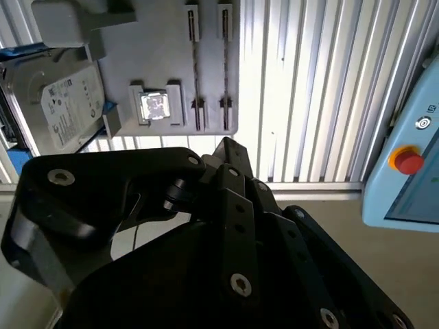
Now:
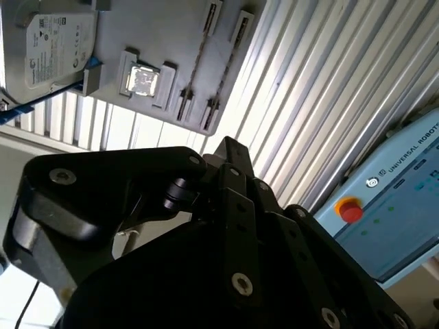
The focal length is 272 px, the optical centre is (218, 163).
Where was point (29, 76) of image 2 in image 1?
[57, 140]
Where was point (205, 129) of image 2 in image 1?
[226, 129]
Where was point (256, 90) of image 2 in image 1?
[262, 73]
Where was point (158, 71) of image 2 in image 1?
[165, 92]
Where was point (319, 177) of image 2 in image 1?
[362, 135]
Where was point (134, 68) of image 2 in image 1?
[143, 97]
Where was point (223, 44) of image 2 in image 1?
[213, 43]
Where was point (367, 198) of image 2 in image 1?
[423, 142]
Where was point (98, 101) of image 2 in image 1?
[125, 138]
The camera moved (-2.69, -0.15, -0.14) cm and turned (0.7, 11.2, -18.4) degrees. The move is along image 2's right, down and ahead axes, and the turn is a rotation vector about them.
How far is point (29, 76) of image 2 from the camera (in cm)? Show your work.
Match in image 1: (57, 140)
Lens distortion: small
Corrected for the turn = (57, 140) rotated by (-0.7, -11.2, 18.4) degrees = (-5, 74)
Disparity in x = -5 − 29 = -34 px
Pixels from centre = -5 − 218 = -223 px
Depth = (focal length × move right − pixels from centre × move ahead) / disparity = (272 × (-2.69) − (-223) × (-0.14)) / (-34) = (-731.68 − 31.22) / (-34) = -762.9 / (-34) = 22.4 cm
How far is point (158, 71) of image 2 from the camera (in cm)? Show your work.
Match in image 1: (165, 92)
Lens distortion: small
Corrected for the turn = (165, 92) rotated by (-0.7, -11.2, 18.4) degrees = (135, 70)
Disparity in x = 135 − 158 = -23 px
Pixels from centre = 135 − 218 = -83 px
Depth = (focal length × move right − pixels from centre × move ahead) / disparity = (272 × (-2.69) − (-83) × (-0.14)) / (-23) = (-731.68 − 11.62) / (-23) = -743.3 / (-23) = 32.3 cm
